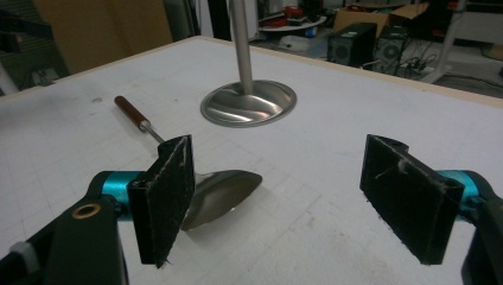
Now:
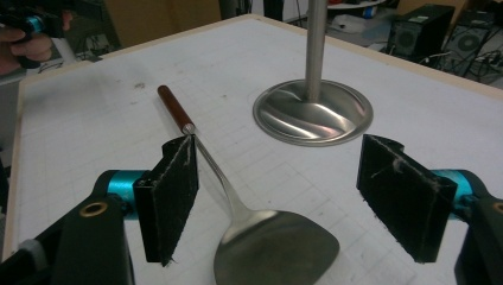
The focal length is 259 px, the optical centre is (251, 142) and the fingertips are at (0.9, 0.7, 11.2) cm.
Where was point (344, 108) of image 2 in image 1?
[273, 96]
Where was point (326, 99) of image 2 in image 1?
[258, 90]
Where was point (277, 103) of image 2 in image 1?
[219, 100]
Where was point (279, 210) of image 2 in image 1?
[221, 170]
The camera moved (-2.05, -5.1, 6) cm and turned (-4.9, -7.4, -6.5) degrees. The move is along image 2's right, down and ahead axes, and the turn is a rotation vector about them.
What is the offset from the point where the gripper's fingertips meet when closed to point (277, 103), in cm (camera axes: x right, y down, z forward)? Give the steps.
In image 1: (219, 100)
Lens distortion: small
Corrected for the turn = (219, 100) rotated by (4.9, 7.4, 6.5) degrees = (259, 76)
Disparity in y = 76 − 103 = -27 px
Pixels from centre = 76 − 142 = -66 px
Depth = (focal length × move down − pixels from centre × move ahead) ÷ disparity = (259 × (-5.1) − (-66) × 6) ÷ (-27) = (-1320.9 − (-396)) ÷ (-27) = -924.9 ÷ (-27) = 34.3 cm
Right of the camera ≈ 3.4 cm
Down from the camera ≈ -5.0 cm
Offset = (right, down, depth) − fingertips = (3.4, -5.0, 34.3) − (0.9, 0.7, 11.2) = (2.5, -5.7, 23.1) cm
Between the fingers? no
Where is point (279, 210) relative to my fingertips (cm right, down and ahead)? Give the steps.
In image 1: (221, 170)
Lens distortion: small
Corrected for the turn = (221, 170) rotated by (4.9, 7.4, 6.5) degrees = (253, 146)
Disparity in y = 146 − 210 = -64 px
Pixels from centre = 146 − 142 = 4 px
Depth = (focal length × move down − pixels from centre × move ahead) ÷ disparity = (259 × (-5.1) − 4 × 6) ÷ (-64) = (-1320.9 − 24) ÷ (-64) = -1344.9 ÷ (-64) = 21.0 cm
Right of the camera = (x − centre x) × depth ÷ focal length = (279 − 251) × 21.0 ÷ 259 = 2.3 cm
Down from the camera = (y − centre y) × depth ÷ focal length = (210 − 142) × 21.0 ÷ 259 = 5.5 cm
Offset = (right, down, depth) − fingertips = (2.3, 5.5, 21.0) − (0.9, 0.7, 11.2) = (1.4, 4.8, 9.8) cm
Between the fingers? no
